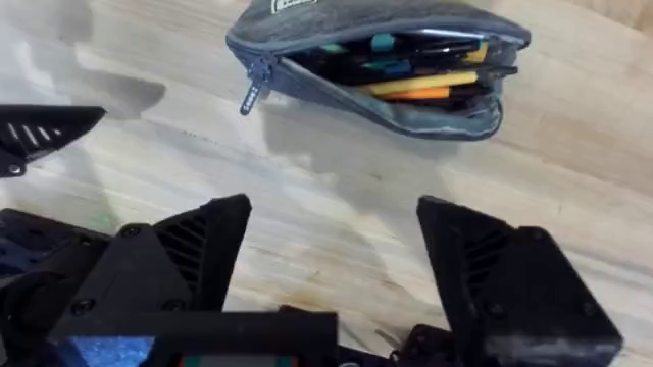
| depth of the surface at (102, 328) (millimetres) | 98 |
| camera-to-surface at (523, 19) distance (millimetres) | 333 |
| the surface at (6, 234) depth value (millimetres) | 413 |
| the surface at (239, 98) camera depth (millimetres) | 364 |
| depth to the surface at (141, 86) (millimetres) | 360 |
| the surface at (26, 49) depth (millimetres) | 348 |
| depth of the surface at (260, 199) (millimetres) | 406 |
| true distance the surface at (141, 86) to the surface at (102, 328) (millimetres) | 317 |
